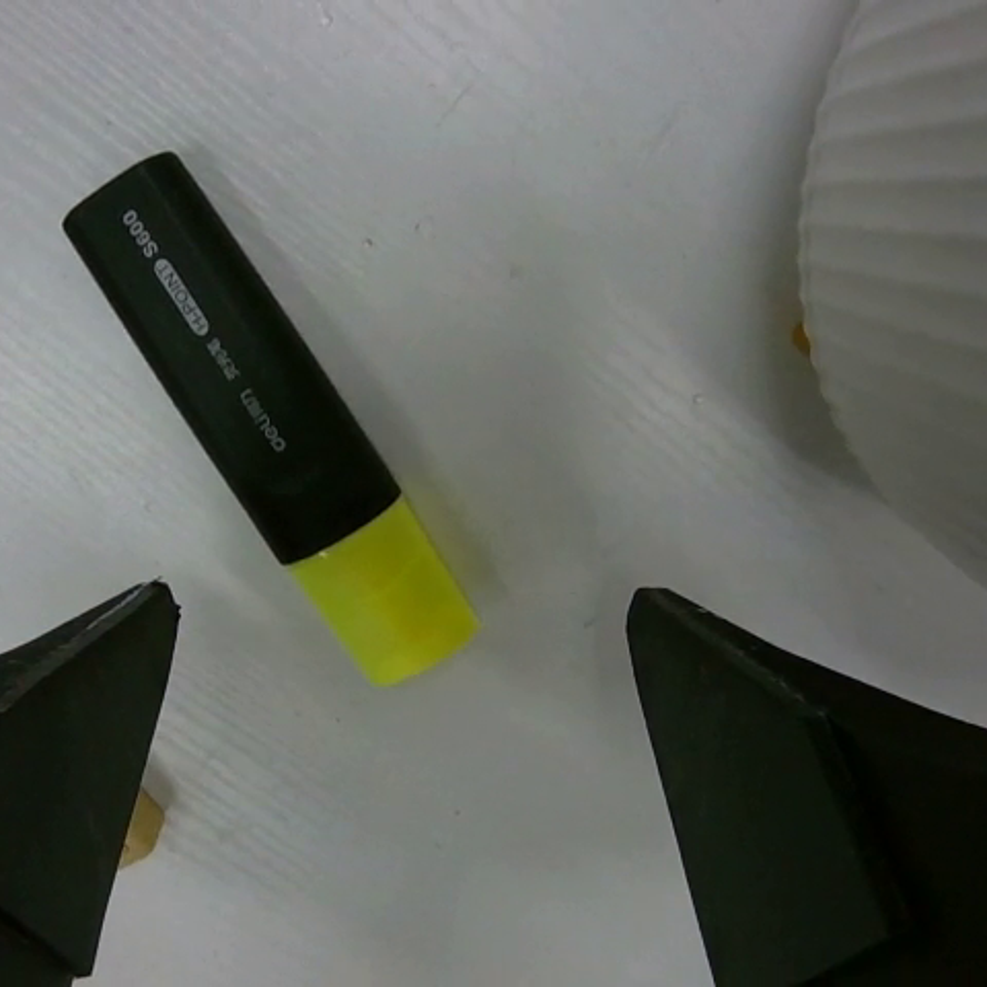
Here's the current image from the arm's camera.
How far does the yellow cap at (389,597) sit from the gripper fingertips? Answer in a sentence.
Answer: The yellow cap at (389,597) is located 4 mm from the end effector's fingertips.
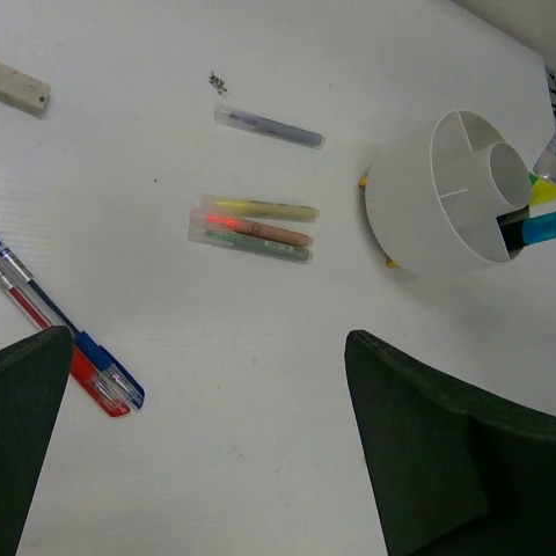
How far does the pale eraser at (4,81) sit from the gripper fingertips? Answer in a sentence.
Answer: The pale eraser at (4,81) is located 257 mm from the end effector's fingertips.
